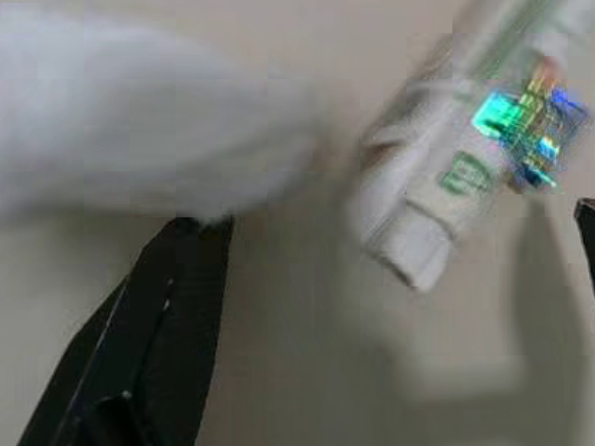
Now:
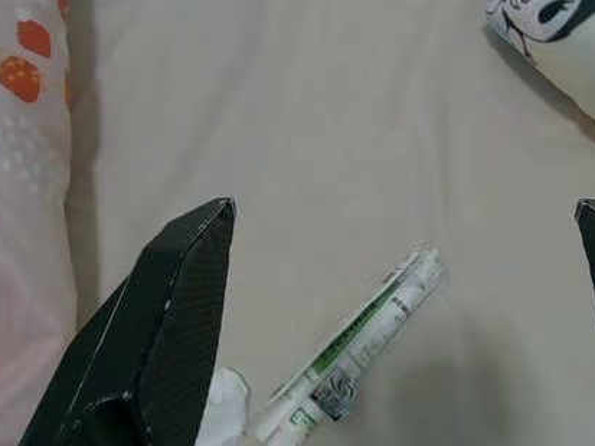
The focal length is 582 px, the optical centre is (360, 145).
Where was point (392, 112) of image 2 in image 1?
out of view
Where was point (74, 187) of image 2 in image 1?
out of view
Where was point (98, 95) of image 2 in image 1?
out of view
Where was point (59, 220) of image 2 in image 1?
out of view
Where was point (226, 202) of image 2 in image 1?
on the gripper
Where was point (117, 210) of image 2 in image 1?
out of view
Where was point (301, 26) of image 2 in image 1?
out of view
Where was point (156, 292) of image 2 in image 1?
on the gripper
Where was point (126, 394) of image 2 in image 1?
on the gripper
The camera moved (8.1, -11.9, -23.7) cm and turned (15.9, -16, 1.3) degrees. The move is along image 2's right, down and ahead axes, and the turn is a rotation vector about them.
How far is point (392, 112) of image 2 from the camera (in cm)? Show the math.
In image 1: out of view, so can't triangulate
Depth by eye ≈ 46.6 cm
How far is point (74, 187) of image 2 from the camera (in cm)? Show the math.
In image 1: out of view, so can't triangulate
Depth by eye ≈ 44.1 cm
